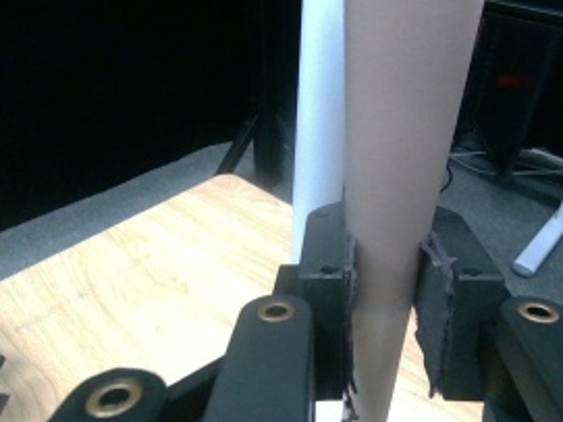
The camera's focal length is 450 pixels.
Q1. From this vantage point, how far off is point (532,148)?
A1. Approximately 1.943 m

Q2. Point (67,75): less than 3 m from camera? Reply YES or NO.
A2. YES

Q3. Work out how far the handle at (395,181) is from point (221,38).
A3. Approximately 1.729 m

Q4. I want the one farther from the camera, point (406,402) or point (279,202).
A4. Point (279,202)

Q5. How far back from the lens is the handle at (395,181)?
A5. Approximately 0.075 m

